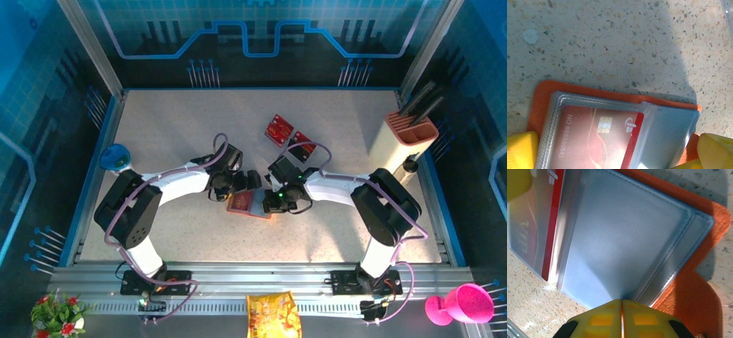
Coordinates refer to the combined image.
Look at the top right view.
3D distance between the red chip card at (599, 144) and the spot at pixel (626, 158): 30 mm
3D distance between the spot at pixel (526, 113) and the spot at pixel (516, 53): 34 mm
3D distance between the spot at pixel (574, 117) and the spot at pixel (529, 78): 33 mm
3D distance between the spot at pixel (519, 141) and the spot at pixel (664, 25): 116 mm
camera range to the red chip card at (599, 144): 106 mm
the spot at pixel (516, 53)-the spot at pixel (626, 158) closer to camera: The spot at pixel (516, 53)
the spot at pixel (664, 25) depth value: 117 mm
